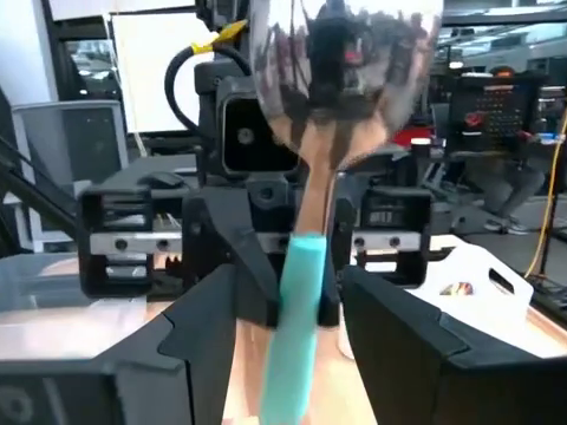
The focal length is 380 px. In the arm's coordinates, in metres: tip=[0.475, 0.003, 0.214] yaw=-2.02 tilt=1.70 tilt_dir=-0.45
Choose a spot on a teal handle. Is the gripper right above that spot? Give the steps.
Teal handle: at (291, 355)
Going straight down, the gripper lands at: (294, 276)
Offset right in the picture ≈ -0.001 m
Offset up in the picture ≈ 0.011 m, after correcting for the viewing angle (in raw pixels, the point is below the landing spot)
Picture right, in the arm's axes = (cos(yaw), sin(yaw)) = (cos(-2.02), sin(-2.02)) = (-0.434, -0.901)
Picture up, in the arm's axes = (-sin(yaw), cos(yaw)) = (0.901, -0.434)
Move = offset right · picture right + offset up · picture up = -0.001 · (-0.434, -0.901) + 0.011 · (0.901, -0.434) = (0.010, -0.004) m
Target = tip + move = (0.475, 0.003) + (0.010, -0.004) = (0.485, -0.001) m
Length of the move = √(0.010² + (-0.004)²) = 0.011 m
Lined up (within 0.02 m)? 0.011 < 0.02, so yes
